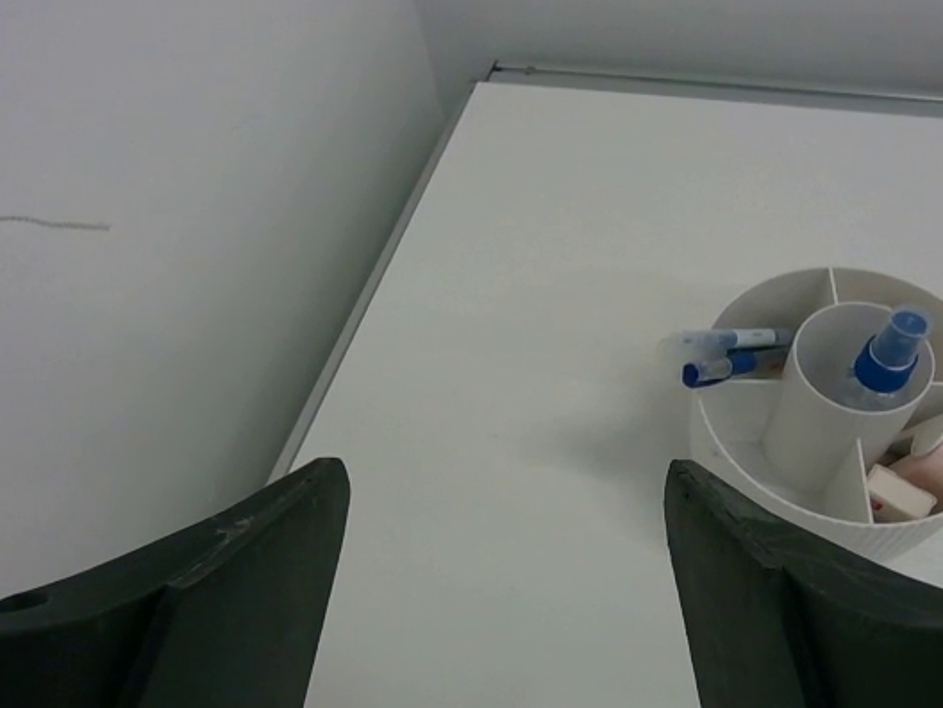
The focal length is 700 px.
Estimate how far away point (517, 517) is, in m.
0.423
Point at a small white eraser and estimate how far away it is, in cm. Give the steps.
Pixel: (901, 501)
Edges: (868, 493), (931, 493)
Span in the image = 931 - 868 = 63 px
Actual span ≈ 2.8 cm
Depth = focal length · actual span / span in the image = 700 · 2.8 / 63 = 31.1 cm
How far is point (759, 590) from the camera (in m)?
0.088
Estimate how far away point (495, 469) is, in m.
0.442
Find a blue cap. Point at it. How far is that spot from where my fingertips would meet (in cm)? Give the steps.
Where the fingertips would meet: at (502, 472), depth ≈ 14.9 cm
Blue cap: at (884, 367), depth ≈ 29.9 cm
Forward = object depth - fingertip depth = 29.9 - 14.9 = 15.0 cm
Right of the fingertips ≈ 15.8 cm
Down from the fingertips ≈ -2.8 cm
Distance = √(forward² + right² + down²) = √(15.0² + 15.8² + (-2.8)²) = 22.0 cm
